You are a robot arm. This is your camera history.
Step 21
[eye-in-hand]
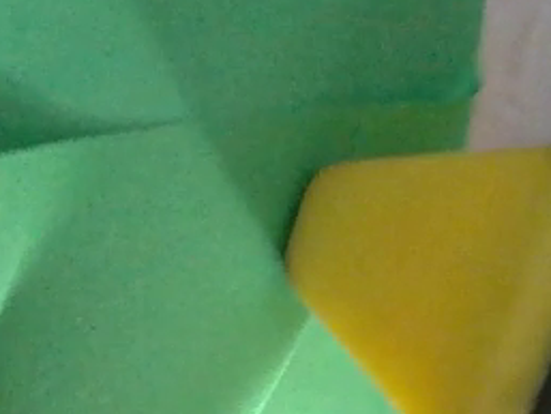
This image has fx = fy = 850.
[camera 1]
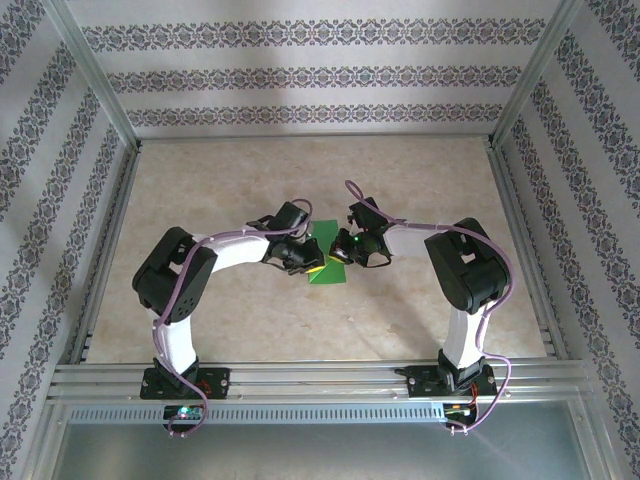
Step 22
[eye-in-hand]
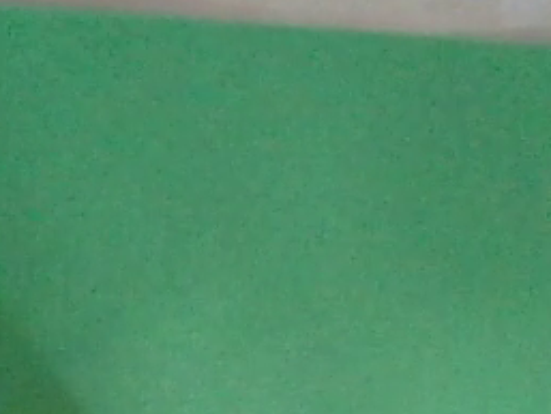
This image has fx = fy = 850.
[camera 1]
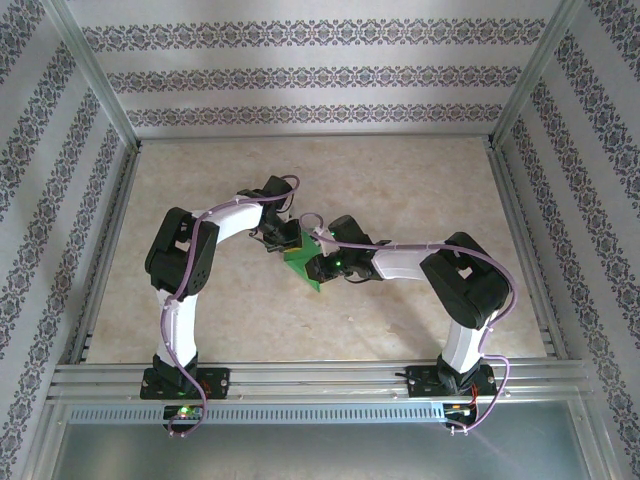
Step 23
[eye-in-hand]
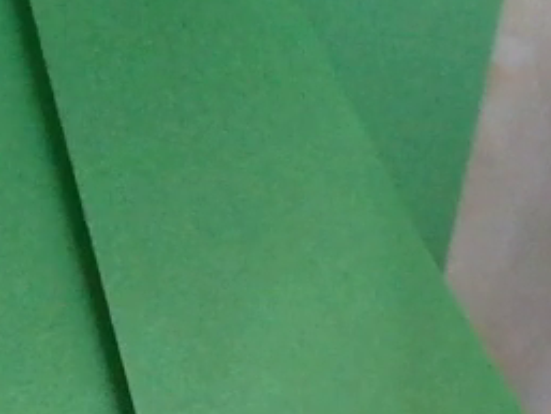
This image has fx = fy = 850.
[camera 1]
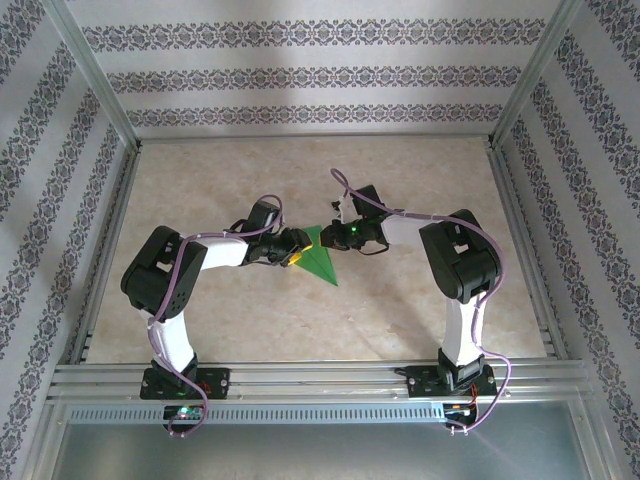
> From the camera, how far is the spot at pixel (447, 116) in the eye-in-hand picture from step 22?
It's about 3.2 inches away.
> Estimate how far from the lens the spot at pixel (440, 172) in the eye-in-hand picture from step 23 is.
Around 5.3 inches.
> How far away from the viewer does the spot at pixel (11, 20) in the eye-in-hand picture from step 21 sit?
Roughly 3.0 inches.
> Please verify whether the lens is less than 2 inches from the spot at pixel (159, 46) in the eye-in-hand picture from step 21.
no
